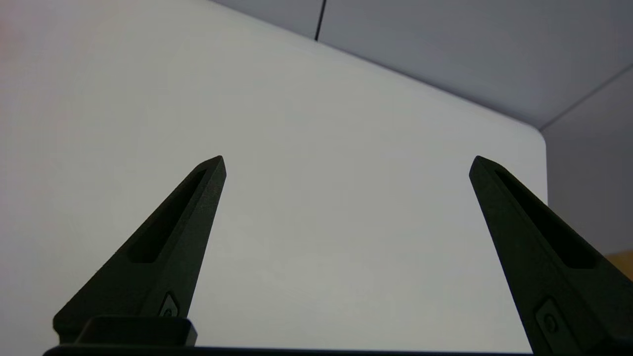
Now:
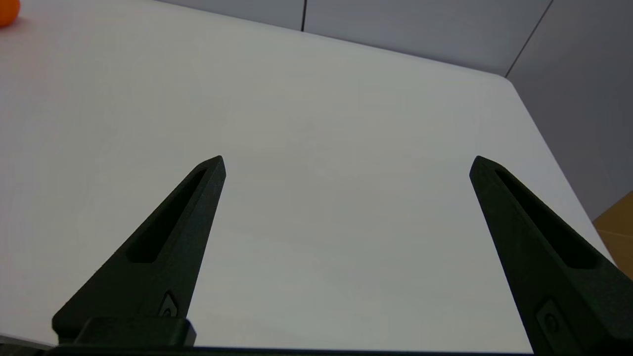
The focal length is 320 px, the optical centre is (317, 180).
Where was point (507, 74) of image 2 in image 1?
[544, 127]
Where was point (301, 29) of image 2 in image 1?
[316, 38]
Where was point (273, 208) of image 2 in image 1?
[230, 339]
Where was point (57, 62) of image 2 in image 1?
[29, 97]
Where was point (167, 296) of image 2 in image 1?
on the gripper
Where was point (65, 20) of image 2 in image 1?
[40, 15]
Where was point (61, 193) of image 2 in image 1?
[25, 310]
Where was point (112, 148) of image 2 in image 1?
[81, 244]
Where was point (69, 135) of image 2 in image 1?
[38, 223]
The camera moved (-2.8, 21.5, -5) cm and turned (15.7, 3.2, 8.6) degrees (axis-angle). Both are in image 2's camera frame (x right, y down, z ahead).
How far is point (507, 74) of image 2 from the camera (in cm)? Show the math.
Match in image 1: (544, 127)
Lens distortion: small
Corrected for the turn = (544, 127) rotated by (-15.7, -3.2, -8.6) degrees = (511, 185)
Shift in y = 185 - 74 = 111 px
Pixels from centre = 185 - 180 = 5 px
Depth = (focal length · move down - pixels from centre · move ahead) / shift = (320 · 21.5 - 5 · (-5)) / 111 = (6880 - (-25)) / 111 = 6905 / 111 = 62.2 cm
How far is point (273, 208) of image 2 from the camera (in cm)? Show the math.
Match in image 1: (230, 339)
Lens distortion: small
Corrected for the turn = (230, 339) rotated by (-15.7, -3.2, -8.6) degrees = (228, 490)
Shift in y = 490 - 208 = 282 px
Pixels from centre = 490 - 180 = 310 px
Depth = (focal length · move down - pixels from centre · move ahead) / shift = (320 · 21.5 - 310 · (-5)) / 282 = (6880 - (-1550)) / 282 = 8430 / 282 = 29.9 cm
